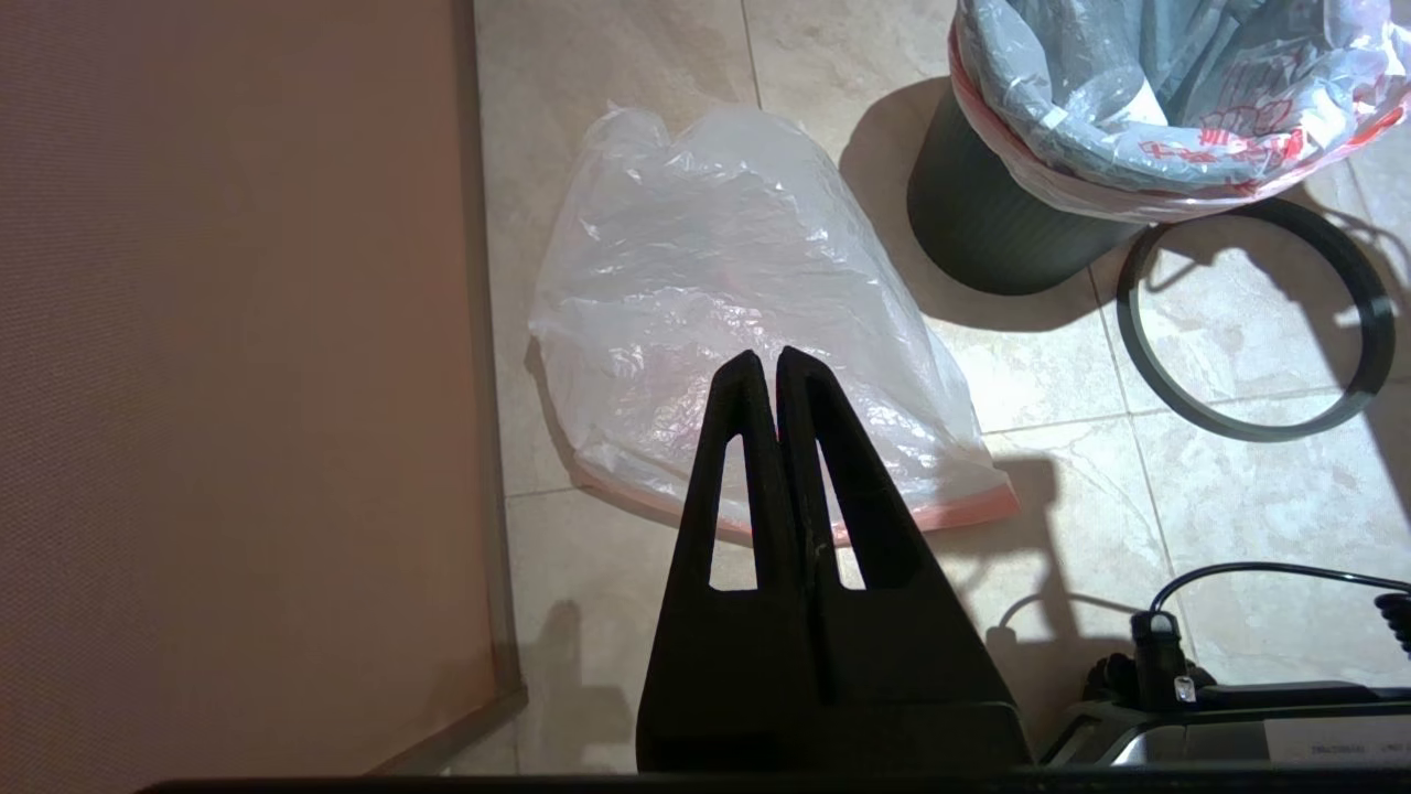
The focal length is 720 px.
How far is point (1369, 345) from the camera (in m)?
0.703
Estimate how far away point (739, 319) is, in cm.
56.5
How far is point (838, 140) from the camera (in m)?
0.775
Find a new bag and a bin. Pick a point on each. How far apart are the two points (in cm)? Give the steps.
New bag: pixel (717, 277), depth ≈ 56.1 cm
Bin: pixel (981, 233), depth ≈ 62.6 cm
Difference in the image plane ≈ 23.7 cm
Depth difference = 62.6 − 56.1 = 6.5 cm
Total distance = √(difference in the image plane² + depth difference²) = √(23.7² + 6.5²) = 24.6 cm
